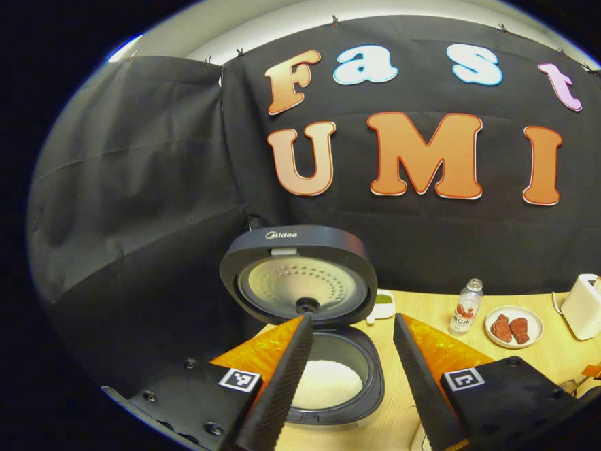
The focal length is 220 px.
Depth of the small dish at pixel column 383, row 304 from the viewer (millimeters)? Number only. 623
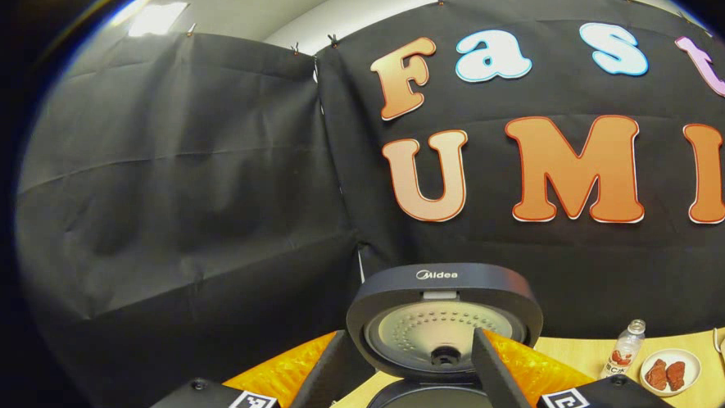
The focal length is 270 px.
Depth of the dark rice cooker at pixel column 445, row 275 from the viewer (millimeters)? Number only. 221
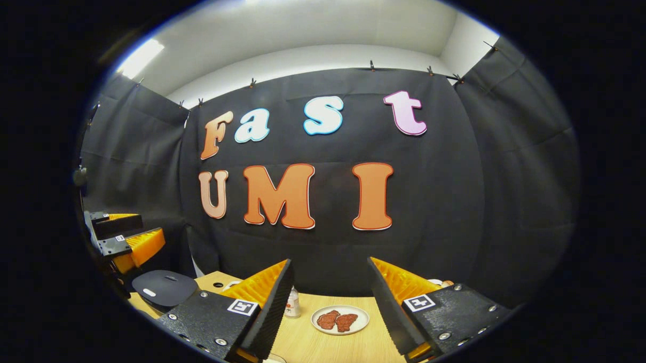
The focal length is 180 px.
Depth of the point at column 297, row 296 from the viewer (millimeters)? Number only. 450
